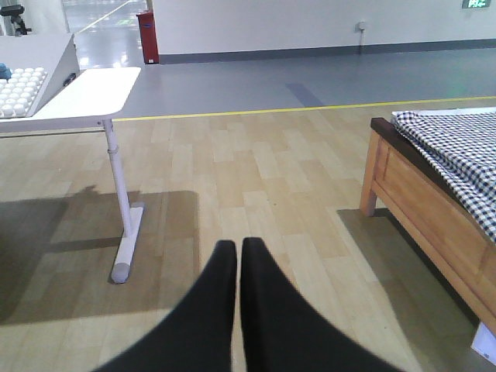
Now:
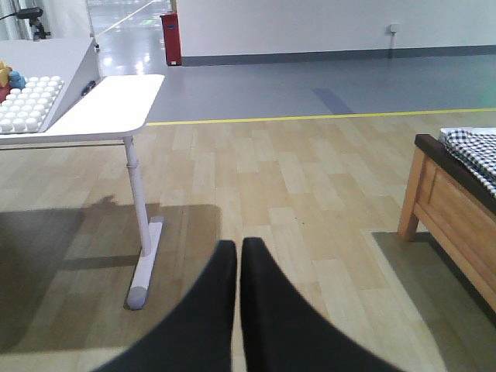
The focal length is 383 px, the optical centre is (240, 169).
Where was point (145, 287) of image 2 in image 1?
[128, 264]
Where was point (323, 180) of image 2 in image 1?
[294, 166]
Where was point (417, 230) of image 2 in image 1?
[376, 206]
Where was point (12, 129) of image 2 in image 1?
[2, 115]
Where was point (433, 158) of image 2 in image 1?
[386, 138]
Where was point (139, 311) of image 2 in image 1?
[123, 284]
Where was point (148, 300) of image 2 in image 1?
[131, 274]
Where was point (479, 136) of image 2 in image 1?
[424, 116]
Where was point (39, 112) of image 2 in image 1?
[26, 99]
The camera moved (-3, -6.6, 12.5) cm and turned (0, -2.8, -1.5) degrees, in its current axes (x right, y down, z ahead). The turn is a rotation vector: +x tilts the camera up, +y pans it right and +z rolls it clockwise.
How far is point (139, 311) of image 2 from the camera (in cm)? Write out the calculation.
Match in image 1: (123, 284)
Lens distortion: small
Without the rotation = (123, 284) rotated by (0, 2.8, 1.5) degrees = (140, 280)
Shift in y = 280 - 311 = -31 px
Pixels from centre = 280 - 169 = 111 px
Depth = (focal length · move down - pixels from centre · move ahead) / shift = (383 · (-6.6) - 111 · 12.5) / (-31) = (-2527.8 - 1387.5) / (-31) = -3915.3 / (-31) = 126.3 cm
